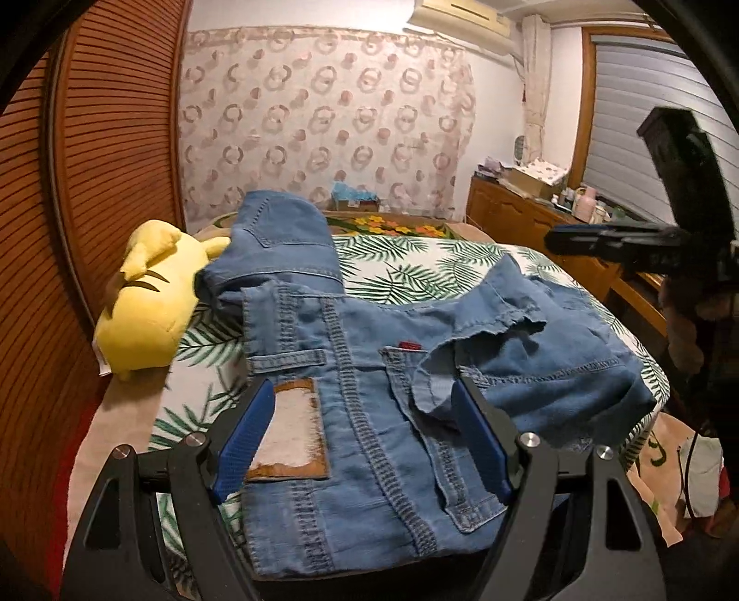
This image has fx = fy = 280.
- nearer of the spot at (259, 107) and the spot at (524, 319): The spot at (524, 319).
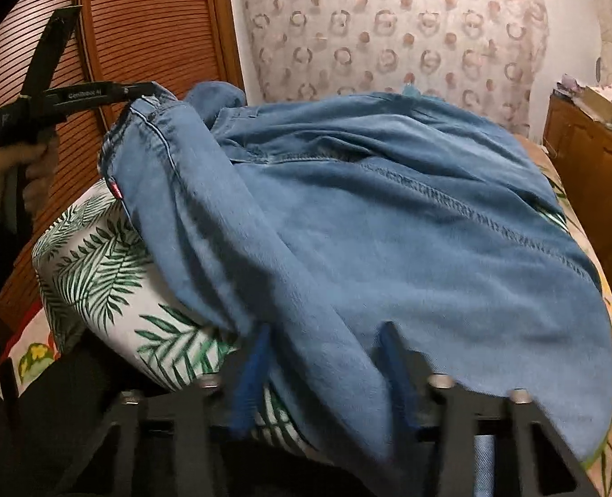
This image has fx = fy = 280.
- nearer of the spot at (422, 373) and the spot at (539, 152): The spot at (422, 373).
